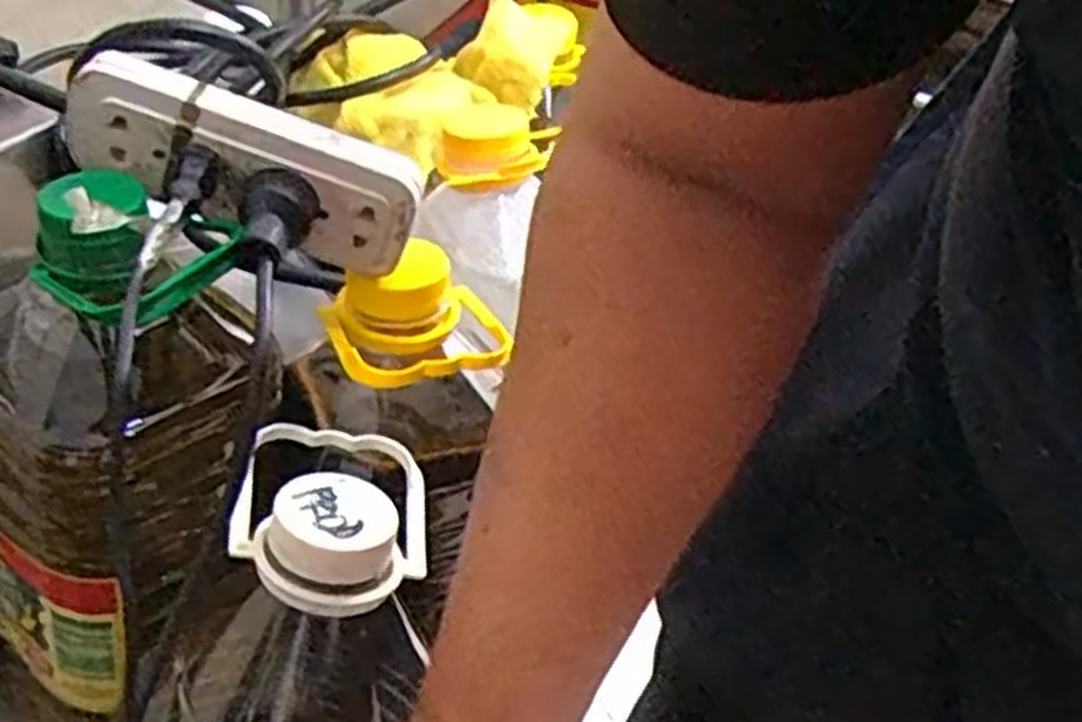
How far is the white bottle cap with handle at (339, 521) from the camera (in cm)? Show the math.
Endpoints: (227, 526), (426, 526)
Physical size ≈ 8.3 cm
Size in pixels = 426 - 227 = 199 px
Focal length ≈ 1030 px
Depth = focal length · physical size / size in pixels = 1030 · 8.3 / 199 = 43.0 cm
